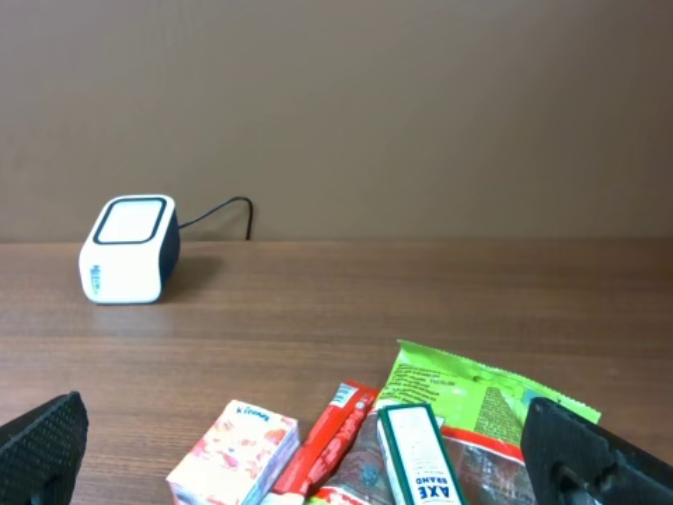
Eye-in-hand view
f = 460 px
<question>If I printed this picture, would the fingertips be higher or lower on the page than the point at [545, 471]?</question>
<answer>The fingertips are higher in the picture.</answer>
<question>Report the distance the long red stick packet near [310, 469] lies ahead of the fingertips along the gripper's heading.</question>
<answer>About 12.6 cm along the axis.</answer>
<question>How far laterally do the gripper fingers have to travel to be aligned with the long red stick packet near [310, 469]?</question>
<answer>I'd say 0.3 cm right.</answer>
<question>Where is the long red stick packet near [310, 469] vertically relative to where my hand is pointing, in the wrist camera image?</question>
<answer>It's 16.7 cm down.</answer>
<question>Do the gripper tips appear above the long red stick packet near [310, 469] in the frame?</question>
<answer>Yes.</answer>
